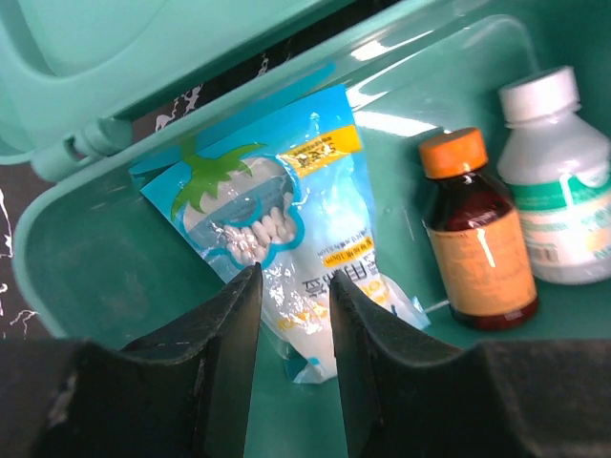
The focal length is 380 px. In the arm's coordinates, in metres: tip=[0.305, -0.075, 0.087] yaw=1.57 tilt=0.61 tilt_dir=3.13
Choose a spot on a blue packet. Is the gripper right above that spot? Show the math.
Blue packet: at (278, 219)
Where the gripper would land: (294, 255)
Gap right in the image ≈ -0.007 m
Gap up in the image ≈ 0.017 m
Image right, in the arm's axes = (cos(yaw), sin(yaw)) = (cos(1.57), sin(1.57)) = (0.001, 1.000)
Image up, in the arm's axes = (-sin(yaw), cos(yaw)) = (-1.000, 0.001)
Move = gap right × image right + gap up × image up = -0.007 × (0.001, 1.000) + 0.017 × (-1.000, 0.001) = (-0.017, -0.007) m
New position = tip + move = (0.305, -0.075) + (-0.017, -0.007) = (0.288, -0.082) m
Length of the move = √((-0.017)² + (-0.007)²) = 0.018 m
Lined up (within 0.02 m)? 0.018 < 0.02, so yes
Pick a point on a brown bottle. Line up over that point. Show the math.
Brown bottle: at (477, 248)
Where the gripper would land: (294, 255)
Gap right in the image ≈ 0.086 m
Gap up in the image ≈ 0.004 m
Image right, in the arm's axes = (cos(yaw), sin(yaw)) = (cos(1.57), sin(1.57)) = (0.001, 1.000)
Image up, in the arm's axes = (-sin(yaw), cos(yaw)) = (-1.000, 0.001)
Move = gap right × image right + gap up × image up = 0.086 × (0.001, 1.000) + 0.004 × (-1.000, 0.001) = (-0.004, 0.086) m
New position = tip + move = (0.305, -0.075) + (-0.004, 0.086) = (0.301, 0.011) m
Length of the move = √((-0.004)² + 0.086²) = 0.086 m
Lined up before the move (within 0.02 m)? 0.086 ≥ 0.02, so no
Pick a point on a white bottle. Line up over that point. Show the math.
White bottle: at (554, 200)
Where the gripper would land: (294, 255)
Gap right in the image ≈ 0.119 m
Gap up in the image ≈ 0.026 m
Image right, in the arm's axes = (cos(yaw), sin(yaw)) = (cos(1.57), sin(1.57)) = (0.001, 1.000)
Image up, in the arm's axes = (-sin(yaw), cos(yaw)) = (-1.000, 0.001)
Move = gap right × image right + gap up × image up = 0.119 × (0.001, 1.000) + 0.026 × (-1.000, 0.001) = (-0.026, 0.119) m
New position = tip + move = (0.305, -0.075) + (-0.026, 0.119) = (0.279, 0.044) m
Length of the move = √((-0.026)² + 0.119²) = 0.122 m
Lined up before the move (within 0.02 m)? 0.122 ≥ 0.02, so no
